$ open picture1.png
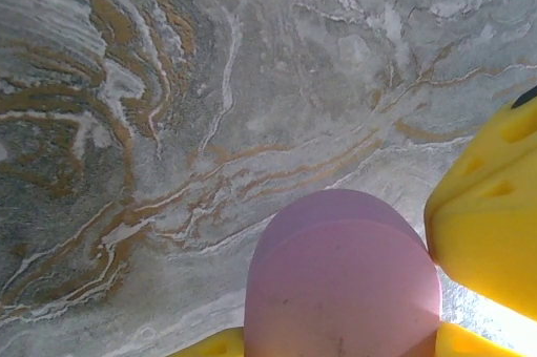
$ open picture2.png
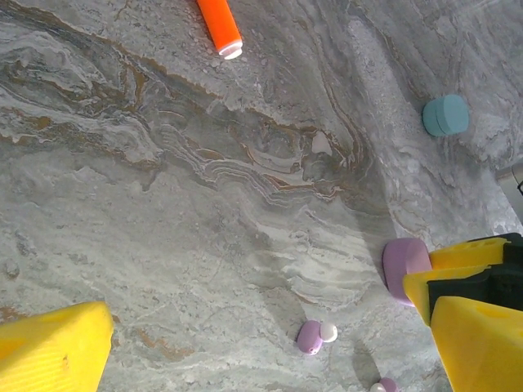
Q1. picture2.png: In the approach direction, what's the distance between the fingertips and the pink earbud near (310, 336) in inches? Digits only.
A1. 3.1

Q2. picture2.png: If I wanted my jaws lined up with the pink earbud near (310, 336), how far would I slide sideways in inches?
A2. 1.1 to the right

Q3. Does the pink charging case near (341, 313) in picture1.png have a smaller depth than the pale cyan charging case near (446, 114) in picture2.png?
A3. yes

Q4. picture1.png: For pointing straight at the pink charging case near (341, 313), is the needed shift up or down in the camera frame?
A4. up

